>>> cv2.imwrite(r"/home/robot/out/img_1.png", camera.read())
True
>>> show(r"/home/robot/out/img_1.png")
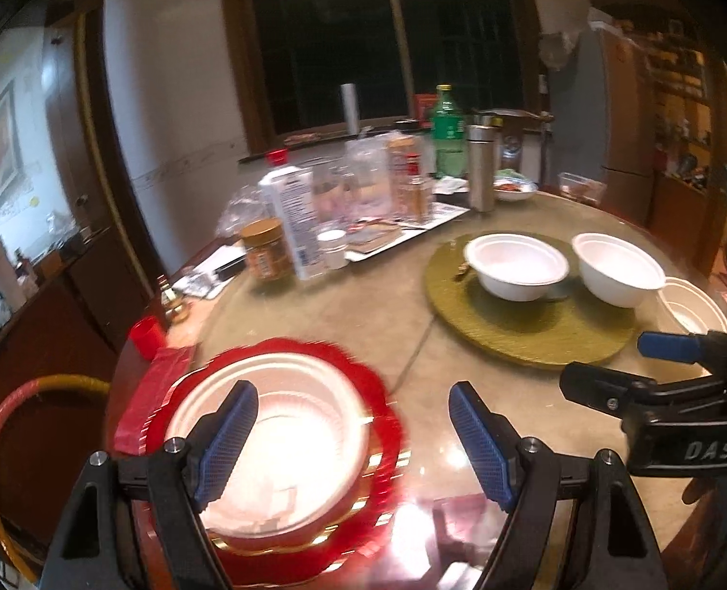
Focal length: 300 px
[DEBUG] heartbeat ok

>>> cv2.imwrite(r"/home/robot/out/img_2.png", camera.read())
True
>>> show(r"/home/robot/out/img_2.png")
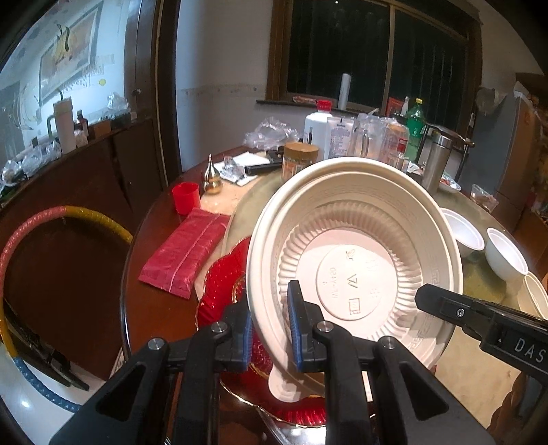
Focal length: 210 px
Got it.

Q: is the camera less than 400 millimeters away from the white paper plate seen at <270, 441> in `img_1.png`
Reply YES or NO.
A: YES
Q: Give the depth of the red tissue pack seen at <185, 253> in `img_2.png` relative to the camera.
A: I'd estimate 274 millimeters.
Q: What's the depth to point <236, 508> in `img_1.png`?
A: Somewhere near 151 millimeters.
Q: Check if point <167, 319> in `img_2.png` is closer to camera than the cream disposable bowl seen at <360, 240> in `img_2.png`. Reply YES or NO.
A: NO
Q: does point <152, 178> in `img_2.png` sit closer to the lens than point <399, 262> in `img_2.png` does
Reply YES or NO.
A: NO
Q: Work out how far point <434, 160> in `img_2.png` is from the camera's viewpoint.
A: 465 millimeters or so.
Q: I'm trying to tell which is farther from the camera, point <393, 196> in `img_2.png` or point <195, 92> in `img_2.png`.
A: Point <195, 92> in `img_2.png` lies farther out.
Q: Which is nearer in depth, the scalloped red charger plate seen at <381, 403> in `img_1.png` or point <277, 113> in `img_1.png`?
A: The scalloped red charger plate seen at <381, 403> in `img_1.png` is closer.
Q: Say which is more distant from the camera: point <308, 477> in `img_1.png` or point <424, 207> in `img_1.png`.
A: Probably point <424, 207> in `img_1.png`.
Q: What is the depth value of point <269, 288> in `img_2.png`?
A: I'd estimate 92 millimeters.
